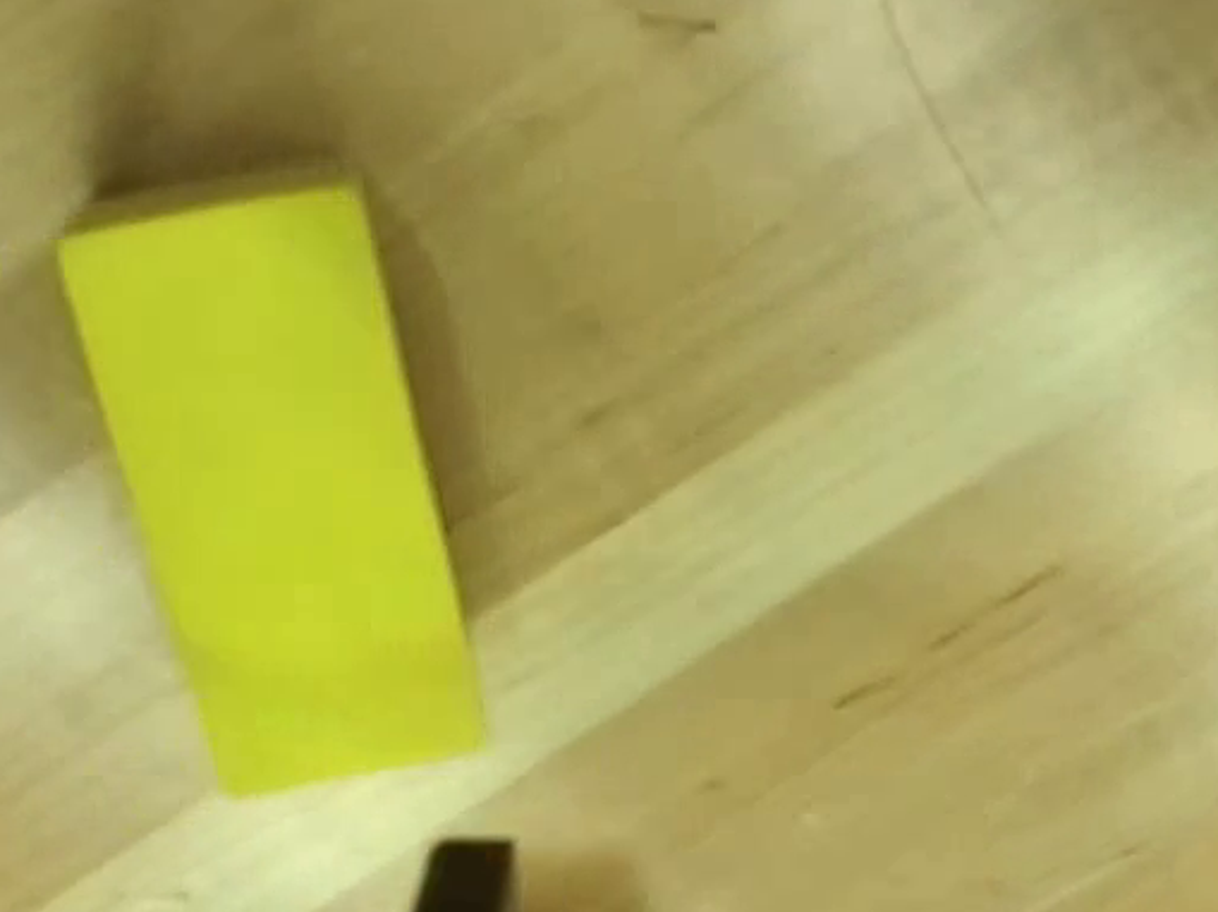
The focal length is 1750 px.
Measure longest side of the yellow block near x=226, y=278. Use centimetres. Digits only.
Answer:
7.6
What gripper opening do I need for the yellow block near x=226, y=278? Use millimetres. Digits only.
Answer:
36
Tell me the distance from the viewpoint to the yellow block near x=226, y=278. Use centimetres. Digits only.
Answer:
20.8
